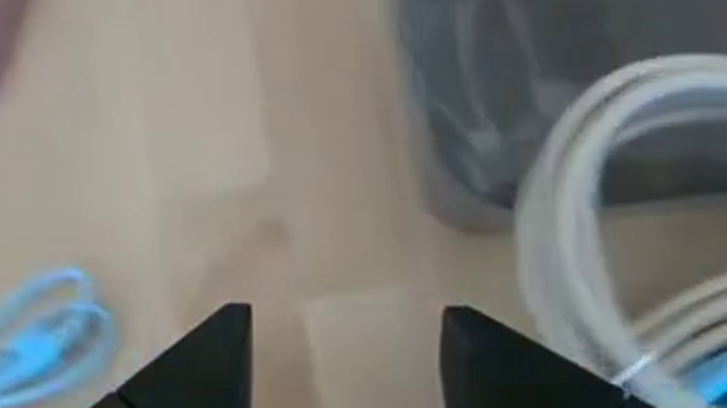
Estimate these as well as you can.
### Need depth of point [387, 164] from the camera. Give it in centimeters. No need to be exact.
28 centimeters

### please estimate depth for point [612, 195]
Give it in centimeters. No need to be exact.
28 centimeters

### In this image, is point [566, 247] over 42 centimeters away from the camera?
no

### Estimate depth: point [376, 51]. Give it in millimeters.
288 millimeters

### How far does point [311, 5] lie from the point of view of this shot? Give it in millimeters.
291 millimeters

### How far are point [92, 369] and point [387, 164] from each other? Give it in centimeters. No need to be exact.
14 centimeters

